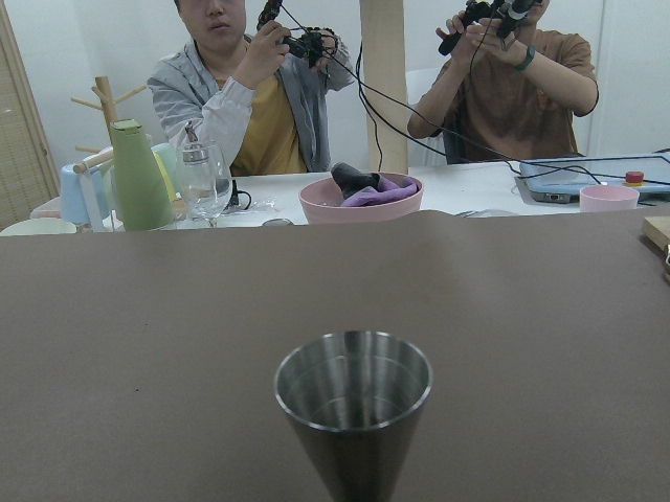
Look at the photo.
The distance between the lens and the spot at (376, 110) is 1.12 meters.
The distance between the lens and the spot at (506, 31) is 1.04 meters.
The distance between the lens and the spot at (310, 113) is 1.40 meters.
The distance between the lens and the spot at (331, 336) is 0.17 meters.
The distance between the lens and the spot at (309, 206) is 0.71 meters.
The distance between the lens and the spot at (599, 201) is 0.68 meters.
